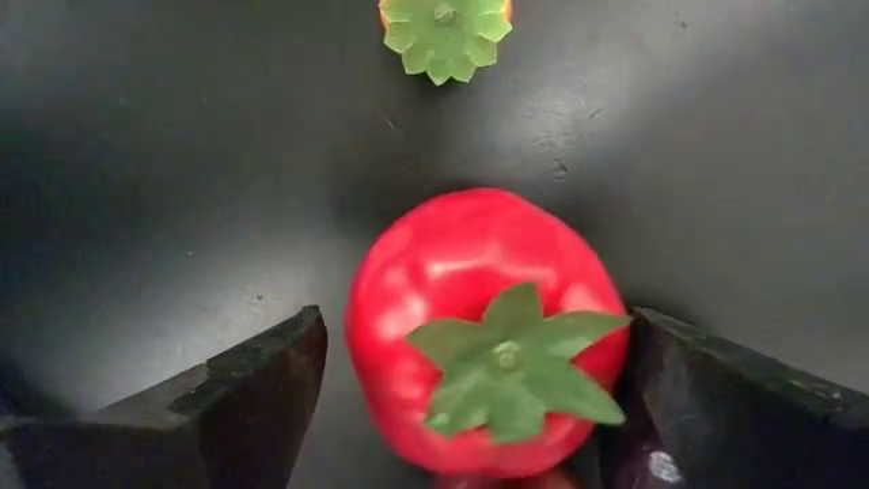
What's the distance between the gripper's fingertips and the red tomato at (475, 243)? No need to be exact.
2 cm

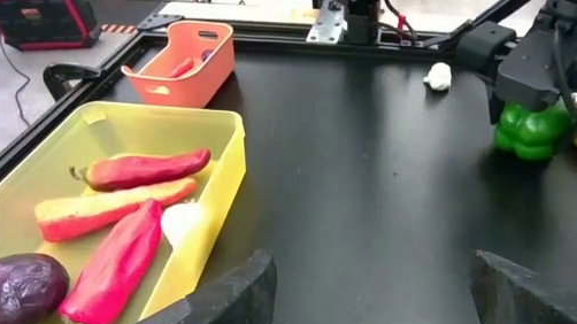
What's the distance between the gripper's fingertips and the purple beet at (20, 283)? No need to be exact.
30 cm

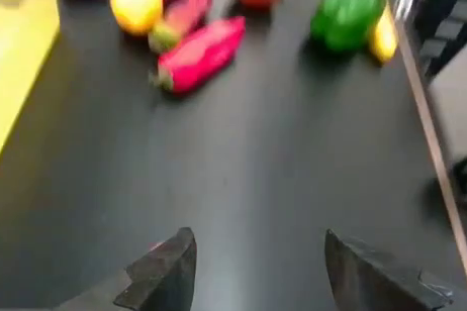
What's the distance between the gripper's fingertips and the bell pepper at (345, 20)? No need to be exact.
38 cm

